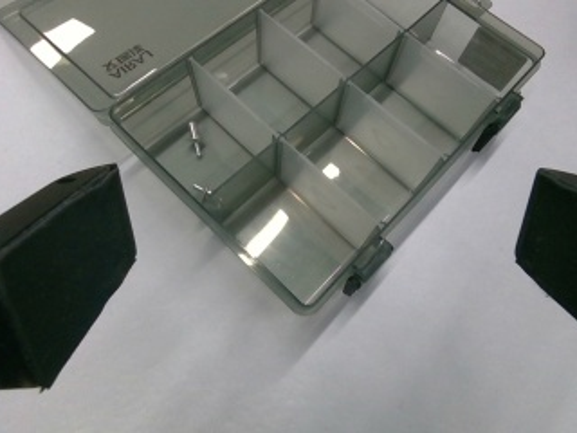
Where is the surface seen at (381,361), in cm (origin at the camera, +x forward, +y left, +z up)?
(18.9, -4.5, -7.1)

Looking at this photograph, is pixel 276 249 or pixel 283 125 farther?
pixel 283 125

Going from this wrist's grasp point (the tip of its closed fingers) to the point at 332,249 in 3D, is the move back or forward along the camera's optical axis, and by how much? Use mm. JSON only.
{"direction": "forward", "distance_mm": 100}

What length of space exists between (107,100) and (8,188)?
7.0 centimetres

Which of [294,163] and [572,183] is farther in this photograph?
[294,163]

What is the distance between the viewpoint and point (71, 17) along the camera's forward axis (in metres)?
0.250

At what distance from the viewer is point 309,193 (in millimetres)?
203

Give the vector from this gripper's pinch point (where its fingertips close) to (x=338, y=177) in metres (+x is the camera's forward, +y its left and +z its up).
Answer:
(0.114, -0.020, 0.017)

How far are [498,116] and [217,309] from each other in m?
0.175

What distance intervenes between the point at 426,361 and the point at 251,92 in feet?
0.587

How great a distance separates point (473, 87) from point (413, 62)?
3.7 cm

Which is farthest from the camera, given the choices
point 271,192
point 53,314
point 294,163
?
point 271,192

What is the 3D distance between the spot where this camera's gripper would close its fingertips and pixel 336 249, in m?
0.104

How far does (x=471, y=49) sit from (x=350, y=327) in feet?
0.608

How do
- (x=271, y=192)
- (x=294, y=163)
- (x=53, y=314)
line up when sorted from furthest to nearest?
1. (x=271, y=192)
2. (x=294, y=163)
3. (x=53, y=314)

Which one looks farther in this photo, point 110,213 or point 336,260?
point 336,260

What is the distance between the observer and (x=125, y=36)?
0.232m

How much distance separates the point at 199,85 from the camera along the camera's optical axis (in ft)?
0.688

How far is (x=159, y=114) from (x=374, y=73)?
0.125m

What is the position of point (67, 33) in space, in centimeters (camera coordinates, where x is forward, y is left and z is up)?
(23.9, 13.3, 11.0)

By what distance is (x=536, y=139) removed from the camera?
0.783 feet

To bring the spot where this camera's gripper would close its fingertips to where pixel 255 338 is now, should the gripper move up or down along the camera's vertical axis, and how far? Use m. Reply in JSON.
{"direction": "down", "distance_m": 0.064}

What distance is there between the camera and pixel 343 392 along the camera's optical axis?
0.601 feet

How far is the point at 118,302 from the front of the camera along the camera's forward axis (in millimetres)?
193

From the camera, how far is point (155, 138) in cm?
22.4

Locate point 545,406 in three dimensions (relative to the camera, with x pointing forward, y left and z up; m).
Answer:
(0.185, -0.126, -0.093)

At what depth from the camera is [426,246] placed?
21.0cm
